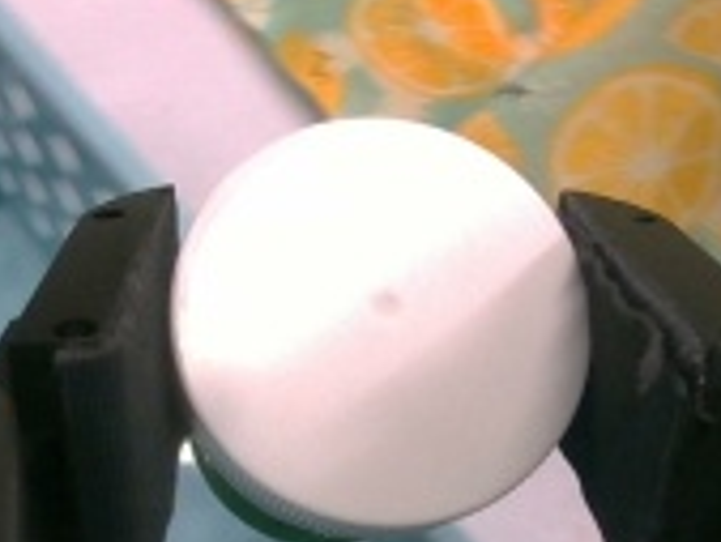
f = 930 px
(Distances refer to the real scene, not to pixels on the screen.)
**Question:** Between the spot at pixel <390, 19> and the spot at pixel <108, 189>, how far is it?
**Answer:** 5.6 inches

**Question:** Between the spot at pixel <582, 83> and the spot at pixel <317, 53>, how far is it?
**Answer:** 3.0 inches

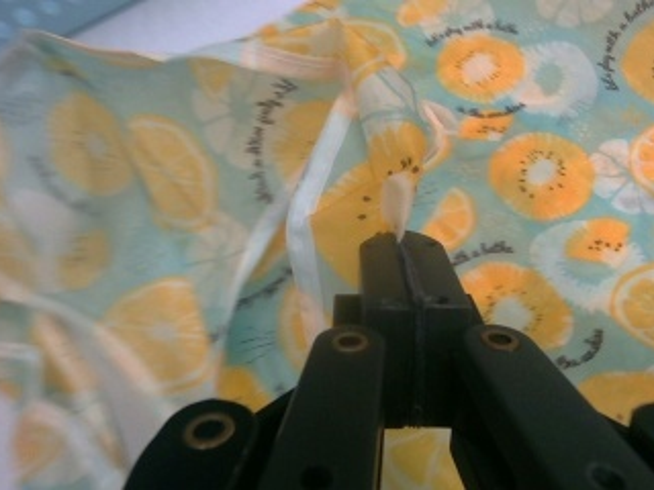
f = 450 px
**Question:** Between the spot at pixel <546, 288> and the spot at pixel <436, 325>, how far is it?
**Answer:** 4.9 inches

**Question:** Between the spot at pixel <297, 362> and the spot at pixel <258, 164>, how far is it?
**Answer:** 3.8 inches

